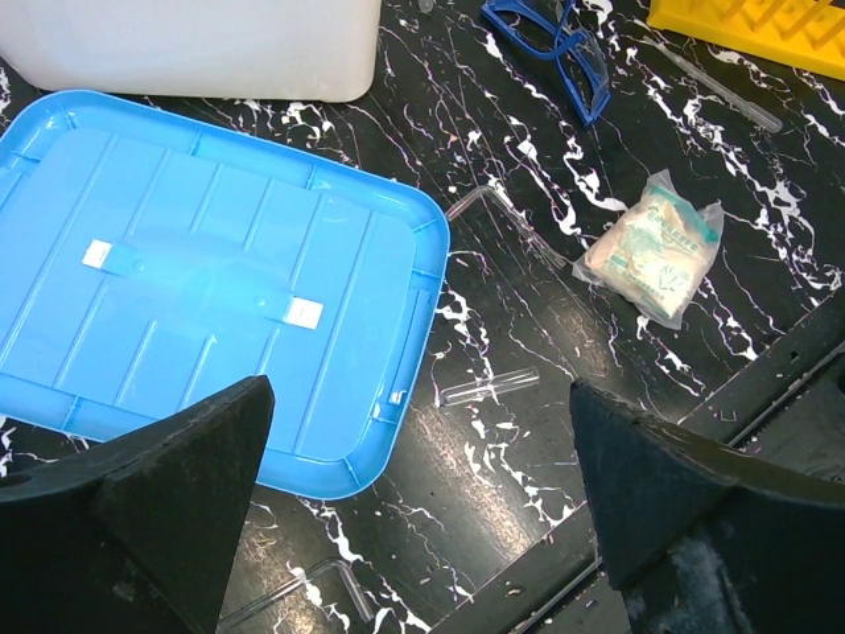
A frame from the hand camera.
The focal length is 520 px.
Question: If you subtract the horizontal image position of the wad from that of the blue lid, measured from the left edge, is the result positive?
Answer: No.

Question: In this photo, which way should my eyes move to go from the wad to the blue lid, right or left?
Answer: Left.

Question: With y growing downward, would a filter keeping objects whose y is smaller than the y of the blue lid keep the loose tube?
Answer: No.

